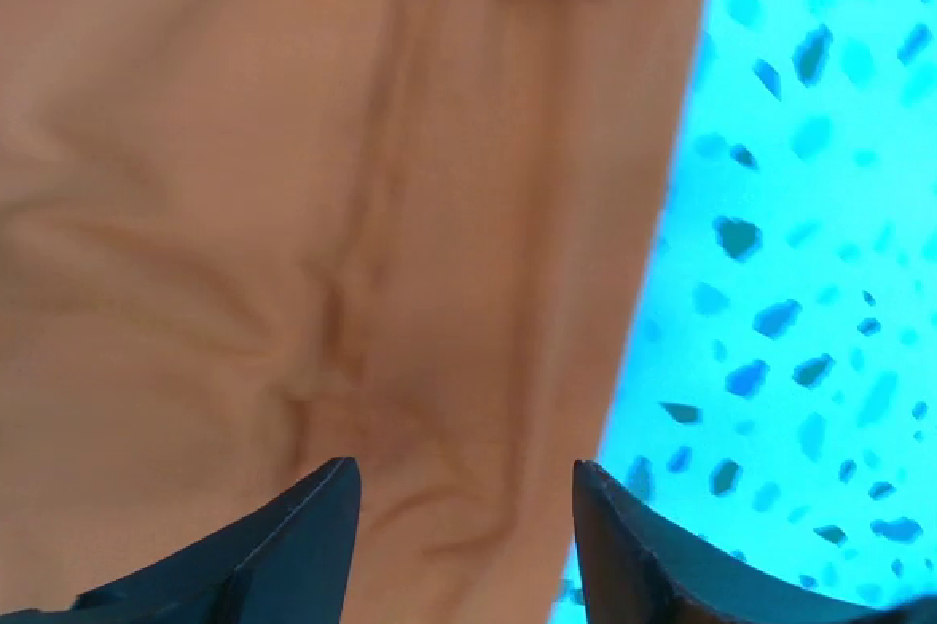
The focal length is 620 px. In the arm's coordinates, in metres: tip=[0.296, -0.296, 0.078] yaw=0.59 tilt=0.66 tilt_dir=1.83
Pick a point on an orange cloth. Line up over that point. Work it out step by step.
Orange cloth: at (301, 222)
Where the gripper would land: (423, 403)
Error right in the picture ~ -0.036 m
Error up in the picture ~ 0.058 m
Picture right, in the arm's axes = (cos(yaw), sin(yaw)) = (cos(0.59), sin(0.59)) = (0.831, 0.556)
Picture up, in the arm's axes = (-sin(yaw), cos(yaw)) = (-0.556, 0.831)
Move = error right * picture right + error up * picture up = -0.036 * (0.831, 0.556) + 0.058 * (-0.556, 0.831) = (-0.062, 0.028) m
Goal = tip + move = (0.296, -0.296) + (-0.062, 0.028) = (0.234, -0.268) m
Length of the move = sqrt((-0.062)**2 + 0.028**2) = 0.068 m
Already lined up (within 0.02 m)? 0.068 >= 0.02, so no
